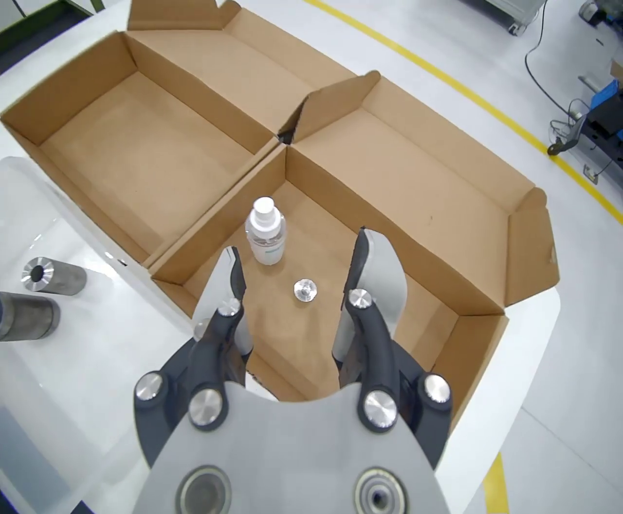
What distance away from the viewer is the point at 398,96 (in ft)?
1.24

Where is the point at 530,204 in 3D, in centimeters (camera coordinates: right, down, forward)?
(35.3, -6.7, 33.1)

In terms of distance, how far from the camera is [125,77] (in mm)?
366

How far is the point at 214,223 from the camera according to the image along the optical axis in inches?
10.20

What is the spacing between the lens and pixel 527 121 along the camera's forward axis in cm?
135.3

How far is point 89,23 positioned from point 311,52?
1.465 feet

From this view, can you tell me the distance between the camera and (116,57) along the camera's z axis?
0.34 m

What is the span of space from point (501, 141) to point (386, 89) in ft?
4.65

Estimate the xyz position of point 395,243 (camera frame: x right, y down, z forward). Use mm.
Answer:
(117, -5, 288)

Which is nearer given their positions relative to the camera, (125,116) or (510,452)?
(125,116)

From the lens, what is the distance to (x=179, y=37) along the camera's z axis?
35.6 centimetres

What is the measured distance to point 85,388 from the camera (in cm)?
25.1

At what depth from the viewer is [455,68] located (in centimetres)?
142.5

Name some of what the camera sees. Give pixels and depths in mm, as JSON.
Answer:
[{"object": "white-capped bottle", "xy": [266, 237], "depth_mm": 209}, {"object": "bored steel cylinder", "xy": [54, 278], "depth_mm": 237}]

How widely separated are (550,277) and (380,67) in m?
1.62

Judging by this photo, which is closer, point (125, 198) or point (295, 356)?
point (295, 356)

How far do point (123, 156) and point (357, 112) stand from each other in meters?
0.36

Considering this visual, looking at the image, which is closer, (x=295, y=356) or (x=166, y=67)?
(x=295, y=356)
